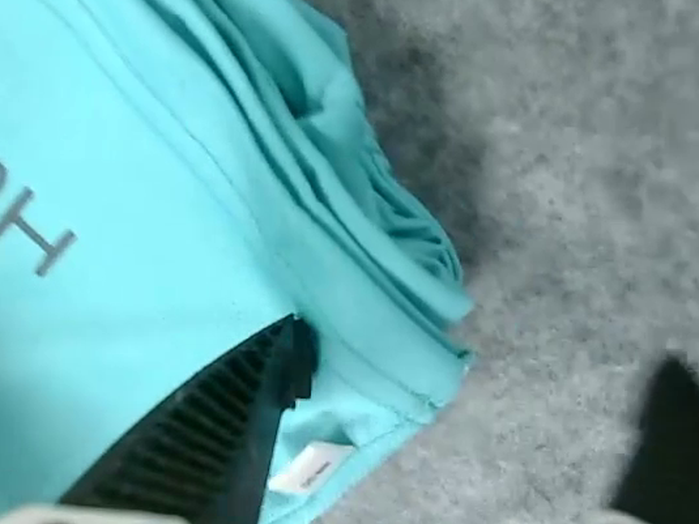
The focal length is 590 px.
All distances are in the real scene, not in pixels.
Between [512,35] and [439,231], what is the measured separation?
0.044 metres

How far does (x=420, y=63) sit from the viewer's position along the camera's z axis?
13.1 cm

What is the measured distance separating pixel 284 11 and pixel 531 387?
113 mm

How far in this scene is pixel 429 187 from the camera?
0.142 meters

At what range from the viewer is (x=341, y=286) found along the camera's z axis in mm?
131

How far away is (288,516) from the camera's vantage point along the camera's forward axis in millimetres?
159

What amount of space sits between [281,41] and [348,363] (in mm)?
72

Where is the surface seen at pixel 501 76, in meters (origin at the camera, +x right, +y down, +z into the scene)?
(0.033, -0.040, 0.130)

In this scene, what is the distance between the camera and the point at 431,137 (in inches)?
5.40

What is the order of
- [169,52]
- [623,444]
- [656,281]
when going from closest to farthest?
1. [169,52]
2. [656,281]
3. [623,444]

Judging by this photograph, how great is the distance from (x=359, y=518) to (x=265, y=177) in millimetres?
118

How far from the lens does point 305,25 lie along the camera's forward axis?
124 millimetres

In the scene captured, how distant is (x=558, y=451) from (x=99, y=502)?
0.425ft

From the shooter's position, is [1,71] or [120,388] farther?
[120,388]

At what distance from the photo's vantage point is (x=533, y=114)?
0.433 feet

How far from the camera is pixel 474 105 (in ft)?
0.436

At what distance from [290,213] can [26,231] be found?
0.068 meters

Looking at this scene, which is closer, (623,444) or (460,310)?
(460,310)

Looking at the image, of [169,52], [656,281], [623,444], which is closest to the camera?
[169,52]

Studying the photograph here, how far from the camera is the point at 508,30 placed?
0.126m

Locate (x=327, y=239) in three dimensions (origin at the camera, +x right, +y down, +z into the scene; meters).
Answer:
(-0.005, -0.005, 0.130)

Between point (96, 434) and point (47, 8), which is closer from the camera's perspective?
point (47, 8)

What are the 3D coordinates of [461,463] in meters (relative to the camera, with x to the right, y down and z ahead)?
(0.033, 0.059, 0.174)
